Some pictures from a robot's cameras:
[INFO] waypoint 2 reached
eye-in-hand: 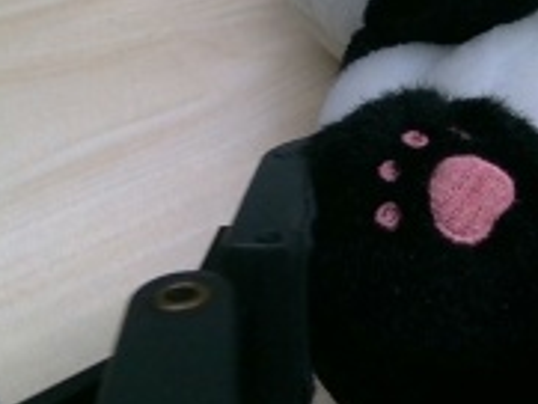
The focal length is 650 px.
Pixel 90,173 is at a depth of 8.4in.
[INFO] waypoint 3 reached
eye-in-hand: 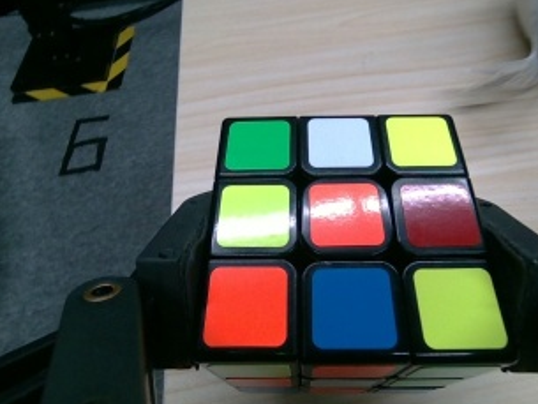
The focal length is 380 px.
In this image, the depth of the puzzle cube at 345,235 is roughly 2.9in.
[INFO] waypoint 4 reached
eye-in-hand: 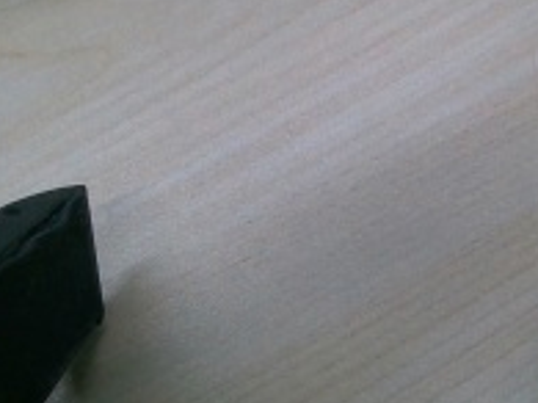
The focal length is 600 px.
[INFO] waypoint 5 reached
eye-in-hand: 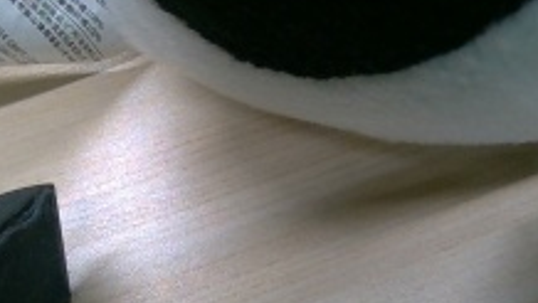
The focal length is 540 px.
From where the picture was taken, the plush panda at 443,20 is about 2.1in away.
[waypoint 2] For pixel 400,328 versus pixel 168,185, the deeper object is pixel 168,185.
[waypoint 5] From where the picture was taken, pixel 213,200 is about 4.2in away.
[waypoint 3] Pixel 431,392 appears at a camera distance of 4.9in.
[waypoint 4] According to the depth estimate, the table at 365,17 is 4.8in from the camera.
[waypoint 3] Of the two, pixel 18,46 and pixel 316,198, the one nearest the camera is pixel 316,198.
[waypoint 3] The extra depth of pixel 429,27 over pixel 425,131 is 5.7in.
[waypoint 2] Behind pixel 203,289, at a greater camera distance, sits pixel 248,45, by 6.3in.
